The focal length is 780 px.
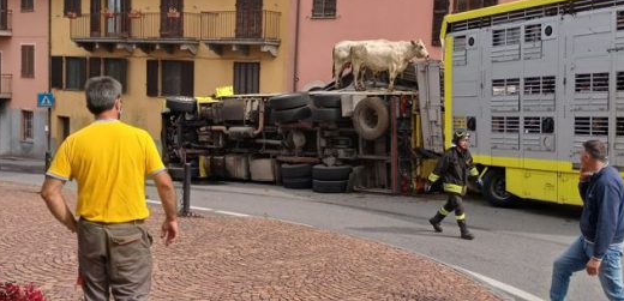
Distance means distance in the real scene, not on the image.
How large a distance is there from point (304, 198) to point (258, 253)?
8.26m

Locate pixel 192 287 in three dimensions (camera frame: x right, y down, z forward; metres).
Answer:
(-1.12, 1.29, 7.46)

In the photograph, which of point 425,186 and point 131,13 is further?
point 131,13

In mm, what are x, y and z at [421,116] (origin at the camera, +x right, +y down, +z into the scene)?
(2380, -728, 16943)

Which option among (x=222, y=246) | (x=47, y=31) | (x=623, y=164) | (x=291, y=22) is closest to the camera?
(x=222, y=246)

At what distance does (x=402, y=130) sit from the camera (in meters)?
17.5

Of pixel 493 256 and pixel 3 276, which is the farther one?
pixel 493 256

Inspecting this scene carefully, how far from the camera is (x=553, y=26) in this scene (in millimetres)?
13451

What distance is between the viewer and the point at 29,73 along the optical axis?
1441 inches

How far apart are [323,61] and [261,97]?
552cm

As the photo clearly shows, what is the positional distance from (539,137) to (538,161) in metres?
0.43

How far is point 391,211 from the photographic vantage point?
14903 mm

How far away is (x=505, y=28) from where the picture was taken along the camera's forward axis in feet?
47.6

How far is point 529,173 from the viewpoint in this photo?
14.1 m

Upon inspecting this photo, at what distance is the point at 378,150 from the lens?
18.2m

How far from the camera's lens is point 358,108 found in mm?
17808

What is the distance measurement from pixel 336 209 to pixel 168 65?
16.6m

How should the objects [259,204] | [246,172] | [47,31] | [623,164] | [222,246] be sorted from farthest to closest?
[47,31] → [246,172] → [259,204] → [623,164] → [222,246]

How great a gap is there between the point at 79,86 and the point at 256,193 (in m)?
18.2

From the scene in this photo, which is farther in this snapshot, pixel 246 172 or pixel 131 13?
pixel 131 13

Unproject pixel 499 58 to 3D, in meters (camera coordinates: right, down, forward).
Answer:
(3.54, -1.74, 14.68)

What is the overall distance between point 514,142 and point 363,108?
14.1 ft

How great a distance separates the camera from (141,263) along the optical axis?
190 inches
